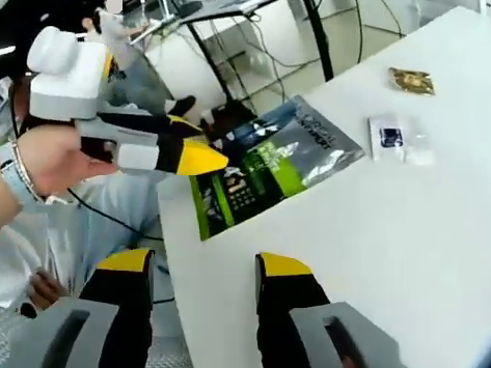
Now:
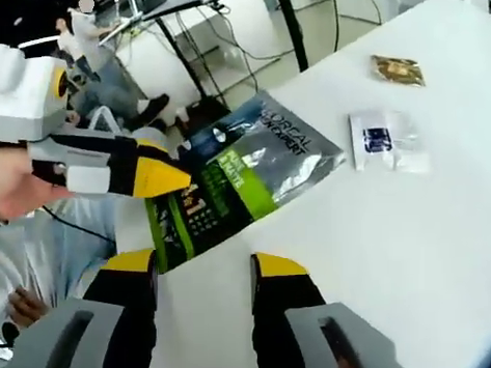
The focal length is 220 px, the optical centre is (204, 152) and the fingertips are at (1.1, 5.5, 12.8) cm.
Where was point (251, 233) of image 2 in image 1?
[284, 209]
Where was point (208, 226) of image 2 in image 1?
[247, 202]
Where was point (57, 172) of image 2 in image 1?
[106, 149]
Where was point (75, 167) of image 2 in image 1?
[125, 144]
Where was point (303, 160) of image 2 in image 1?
[329, 153]
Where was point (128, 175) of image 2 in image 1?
[173, 156]
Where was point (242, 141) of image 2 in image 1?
[278, 135]
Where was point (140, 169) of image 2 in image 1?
[186, 150]
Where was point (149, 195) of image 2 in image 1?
[193, 173]
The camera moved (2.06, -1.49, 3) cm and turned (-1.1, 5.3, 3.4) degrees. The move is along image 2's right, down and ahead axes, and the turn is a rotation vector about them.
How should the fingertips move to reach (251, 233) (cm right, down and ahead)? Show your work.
Same point in image 1: (284, 209)
Lens distortion: small
With the camera's turn undone = (284, 209) rotated by (1.1, -5.3, -3.4) degrees = (264, 199)
Disparity in y = 199 - 233 = -34 px
Pixels from centre = 199 - 152 = 47 px
Depth = (focal length · move down - pixels from centre · move ahead) / disparity = (220 · (-1.49) - 47 · 3) / (-34) = (-327.8 - 141) / (-34) = -468.8 / (-34) = 13.8 cm
Right of the camera ≈ 3.1 cm
Down from the camera ≈ 5.5 cm
Offset = (right, down, depth) - fingertips = (3.1, 5.5, 13.8) - (1.1, 5.5, 12.8) = (2.0, 0.0, 1.0) cm
Between the fingers? maybe
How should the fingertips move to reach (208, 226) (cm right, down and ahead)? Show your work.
Same point in image 1: (247, 202)
Lens distortion: small
With the camera's turn undone = (247, 202) rotated by (1.1, -5.3, -3.4) degrees = (229, 195)
Disparity in y = 195 - 226 = -31 px
Pixels from centre = 195 - 152 = 43 px
Depth = (focal length · move down - pixels from centre · move ahead) / disparity = (220 · (-1.49) - 43 · 3) / (-31) = (-327.8 - 129) / (-31) = -456.8 / (-31) = 14.7 cm
Right of the camera ≈ 0.2 cm
Down from the camera ≈ 5.1 cm
Offset = (right, down, depth) - fingertips = (0.2, 5.1, 14.7) - (1.1, 5.5, 12.8) = (-0.9, -0.4, 1.9) cm
Between the fingers? no
